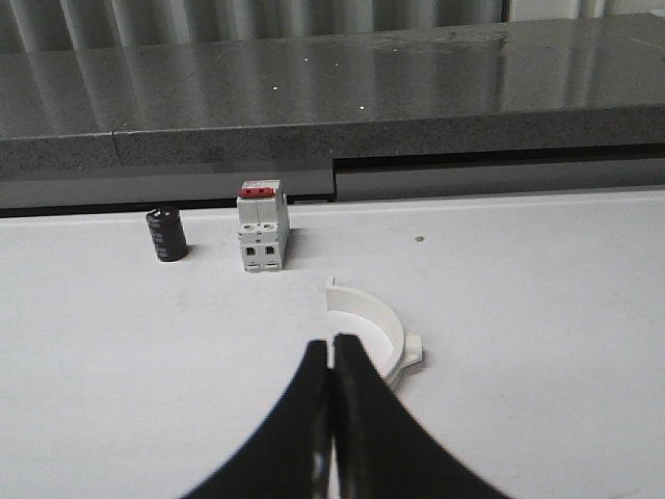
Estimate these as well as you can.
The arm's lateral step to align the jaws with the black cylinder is 15.6 cm left.
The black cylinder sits 46.9 cm from the camera.
